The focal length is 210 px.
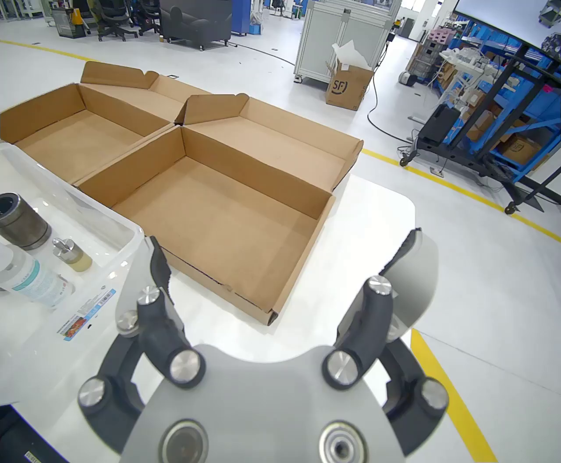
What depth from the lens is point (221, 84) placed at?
2.182 m

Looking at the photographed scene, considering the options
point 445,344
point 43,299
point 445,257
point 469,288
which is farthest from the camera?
point 445,257

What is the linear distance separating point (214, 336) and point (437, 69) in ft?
15.552

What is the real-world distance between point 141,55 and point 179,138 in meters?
3.187

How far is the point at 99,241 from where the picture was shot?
30.7cm

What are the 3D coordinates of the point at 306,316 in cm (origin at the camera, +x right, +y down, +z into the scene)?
(4.5, 12.9, 28.2)

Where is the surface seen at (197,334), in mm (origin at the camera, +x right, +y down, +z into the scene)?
(-93, 137, 251)

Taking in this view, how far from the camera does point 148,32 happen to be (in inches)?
129.98

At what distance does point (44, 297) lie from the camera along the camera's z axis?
0.221 metres

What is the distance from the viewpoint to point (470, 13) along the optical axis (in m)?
1.070

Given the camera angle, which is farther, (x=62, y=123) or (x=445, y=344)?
(x=445, y=344)

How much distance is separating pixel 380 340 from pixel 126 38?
4627mm

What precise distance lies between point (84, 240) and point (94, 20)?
485.3 cm

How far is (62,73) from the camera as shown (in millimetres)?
1989

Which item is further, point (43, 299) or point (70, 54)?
point (70, 54)

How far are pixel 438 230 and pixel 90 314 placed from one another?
63.33 inches

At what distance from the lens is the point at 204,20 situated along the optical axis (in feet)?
8.627

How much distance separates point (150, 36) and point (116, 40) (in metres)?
0.542

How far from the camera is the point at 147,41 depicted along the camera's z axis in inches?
115.75

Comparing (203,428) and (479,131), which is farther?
(479,131)

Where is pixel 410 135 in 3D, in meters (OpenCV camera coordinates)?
(1.372, -0.869, 2.020)

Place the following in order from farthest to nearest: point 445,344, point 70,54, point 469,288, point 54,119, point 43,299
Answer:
point 70,54, point 469,288, point 445,344, point 54,119, point 43,299

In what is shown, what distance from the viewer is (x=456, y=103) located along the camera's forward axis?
1.735 m
